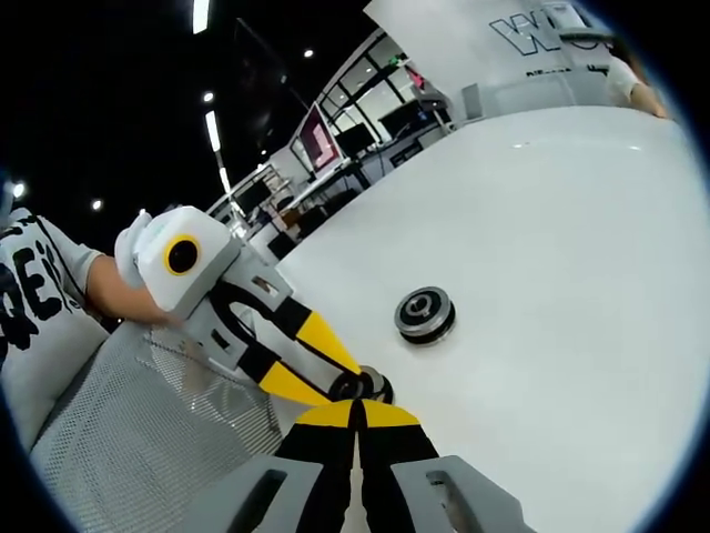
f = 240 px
distance from pixel (524, 204) to the held wheel at (366, 386): 22.7 centimeters
pixel (279, 224) or pixel (538, 247) nearer camera: pixel (538, 247)
lens-to-held wheel at (366, 386) distance: 13.3 centimeters
z offset pixel (405, 94) from pixel (524, 204): 210.0 centimeters
